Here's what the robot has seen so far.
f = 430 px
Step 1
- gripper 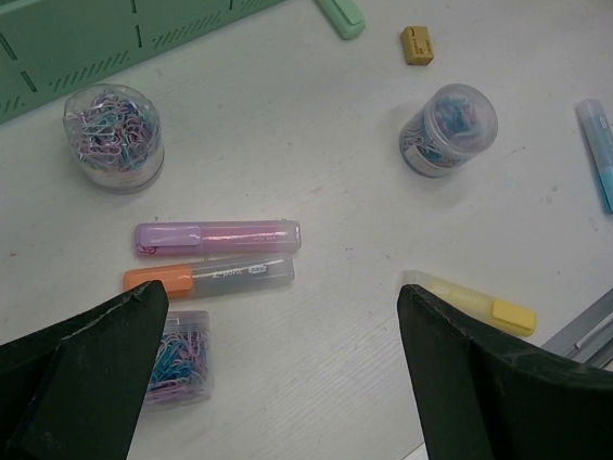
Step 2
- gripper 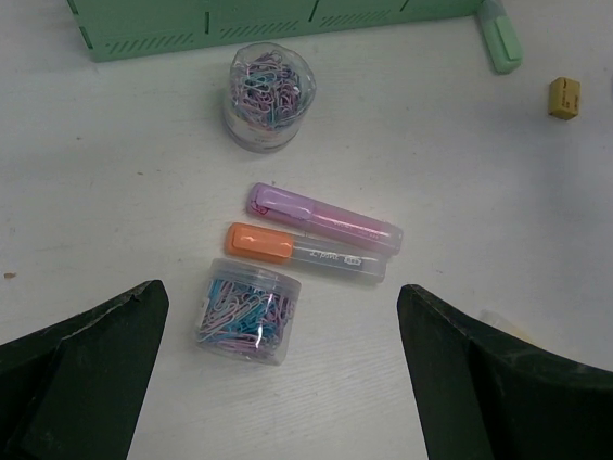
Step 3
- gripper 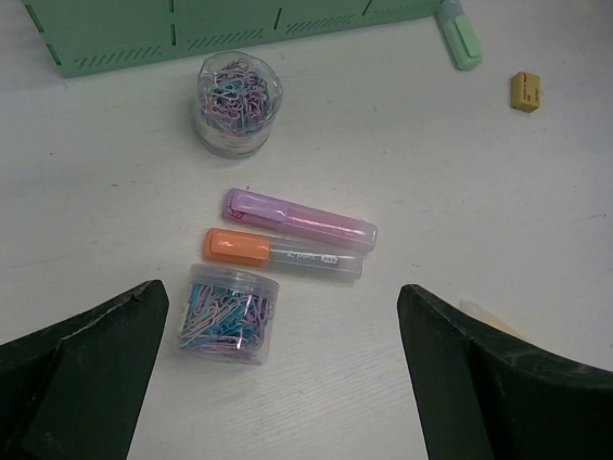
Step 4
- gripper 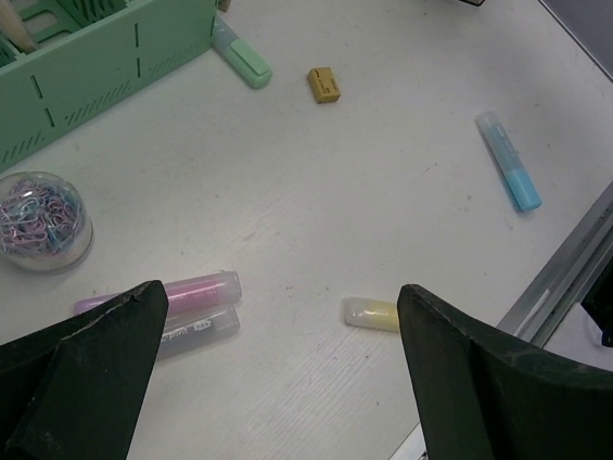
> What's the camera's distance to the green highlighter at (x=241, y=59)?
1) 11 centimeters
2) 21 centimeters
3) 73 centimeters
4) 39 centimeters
4
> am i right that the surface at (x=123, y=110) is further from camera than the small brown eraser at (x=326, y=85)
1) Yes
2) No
2
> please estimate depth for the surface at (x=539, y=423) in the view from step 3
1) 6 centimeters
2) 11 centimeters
1
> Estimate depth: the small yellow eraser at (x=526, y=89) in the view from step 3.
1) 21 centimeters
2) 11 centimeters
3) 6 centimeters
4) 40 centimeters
4
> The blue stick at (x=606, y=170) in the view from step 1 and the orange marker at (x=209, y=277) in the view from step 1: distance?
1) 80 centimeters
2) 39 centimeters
2
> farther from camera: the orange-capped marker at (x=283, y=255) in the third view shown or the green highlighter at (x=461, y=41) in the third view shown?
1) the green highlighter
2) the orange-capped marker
1
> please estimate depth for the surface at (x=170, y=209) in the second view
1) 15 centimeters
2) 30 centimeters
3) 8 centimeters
2
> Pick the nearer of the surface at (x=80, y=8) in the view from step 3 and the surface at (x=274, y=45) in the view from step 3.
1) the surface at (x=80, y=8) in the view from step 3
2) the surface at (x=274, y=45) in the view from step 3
1
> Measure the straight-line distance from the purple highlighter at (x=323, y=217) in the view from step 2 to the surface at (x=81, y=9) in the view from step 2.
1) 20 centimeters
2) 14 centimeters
1
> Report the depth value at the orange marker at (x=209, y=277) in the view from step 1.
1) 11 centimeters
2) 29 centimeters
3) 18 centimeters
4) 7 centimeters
2
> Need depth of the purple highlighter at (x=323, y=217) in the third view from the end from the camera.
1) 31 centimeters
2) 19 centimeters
1
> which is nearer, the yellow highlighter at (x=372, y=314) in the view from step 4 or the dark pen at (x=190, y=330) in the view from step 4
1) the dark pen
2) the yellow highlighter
1
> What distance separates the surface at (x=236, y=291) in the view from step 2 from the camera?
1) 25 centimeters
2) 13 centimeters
1
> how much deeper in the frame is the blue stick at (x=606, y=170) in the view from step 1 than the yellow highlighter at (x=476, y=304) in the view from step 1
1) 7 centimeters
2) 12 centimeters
1
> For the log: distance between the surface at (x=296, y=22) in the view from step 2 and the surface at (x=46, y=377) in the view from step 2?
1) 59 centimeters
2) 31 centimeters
2
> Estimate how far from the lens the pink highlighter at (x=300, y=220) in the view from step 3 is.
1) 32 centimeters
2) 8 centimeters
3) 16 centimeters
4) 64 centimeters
1
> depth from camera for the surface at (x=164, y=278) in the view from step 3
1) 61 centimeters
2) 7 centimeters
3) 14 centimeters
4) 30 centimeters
4
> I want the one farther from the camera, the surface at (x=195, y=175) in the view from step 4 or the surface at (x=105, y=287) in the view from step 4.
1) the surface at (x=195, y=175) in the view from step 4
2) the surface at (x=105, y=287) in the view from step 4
1
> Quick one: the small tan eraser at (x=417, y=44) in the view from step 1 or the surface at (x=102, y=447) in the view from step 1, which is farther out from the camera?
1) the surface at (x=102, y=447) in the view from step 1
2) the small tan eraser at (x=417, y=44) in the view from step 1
2
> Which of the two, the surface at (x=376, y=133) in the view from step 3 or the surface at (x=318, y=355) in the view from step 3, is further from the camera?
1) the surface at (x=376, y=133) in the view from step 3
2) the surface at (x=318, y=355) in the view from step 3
1
